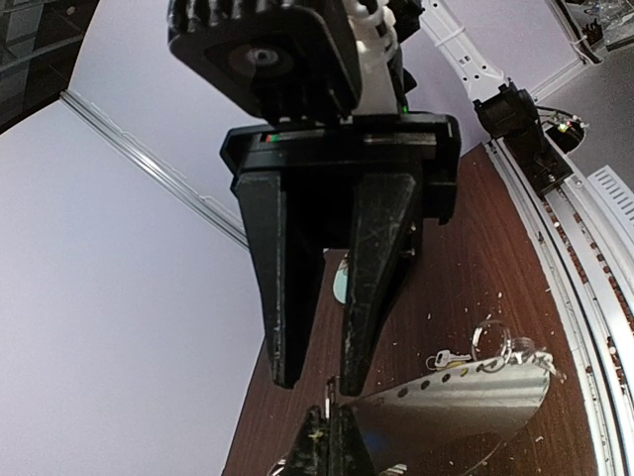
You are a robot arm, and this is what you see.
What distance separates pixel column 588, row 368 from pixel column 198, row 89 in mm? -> 900
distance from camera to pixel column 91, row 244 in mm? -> 666
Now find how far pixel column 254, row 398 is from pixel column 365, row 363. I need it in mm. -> 706
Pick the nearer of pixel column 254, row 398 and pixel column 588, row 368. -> pixel column 588, row 368
